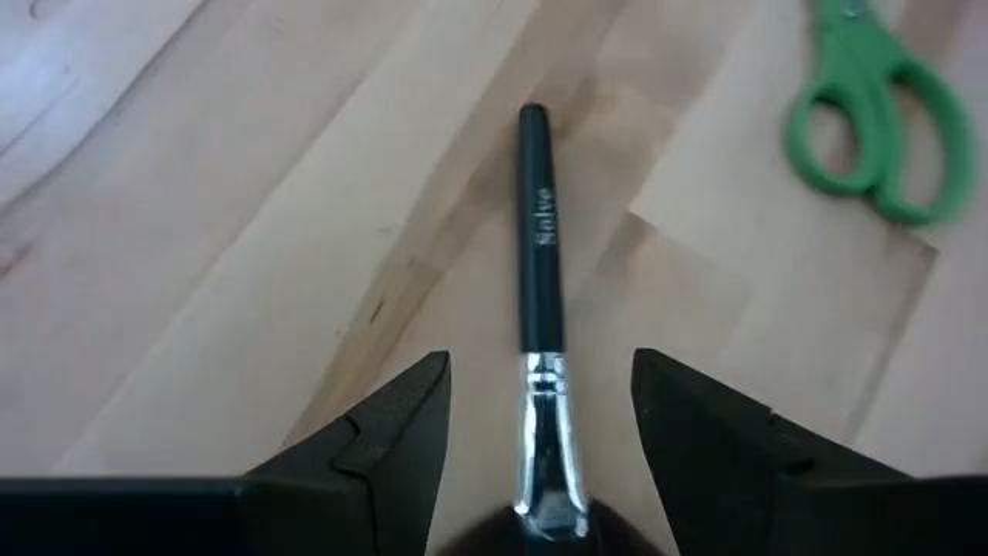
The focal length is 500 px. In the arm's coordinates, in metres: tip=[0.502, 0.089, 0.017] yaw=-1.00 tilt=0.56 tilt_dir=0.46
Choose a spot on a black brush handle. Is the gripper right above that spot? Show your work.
Black brush handle: at (541, 280)
Where the gripper would land: (532, 373)
Gap right in the image ≈ 0.003 m
Gap up in the image ≈ 0.024 m
Image right, in the arm's axes = (cos(yaw), sin(yaw)) = (cos(-1.00), sin(-1.00)) = (0.540, -0.841)
Image up, in the arm's axes = (-sin(yaw), cos(yaw)) = (0.841, 0.540)
Move = gap right · image right + gap up · image up = 0.003 · (0.540, -0.841) + 0.024 · (0.841, 0.540) = (0.022, 0.010) m
New position = tip + move = (0.502, 0.089) + (0.022, 0.010) = (0.524, 0.099) m
Distance to move = √(0.022² + 0.010²) = 0.024 m
Lined up (within 0.02 m)? 0.024 ≥ 0.02, so no
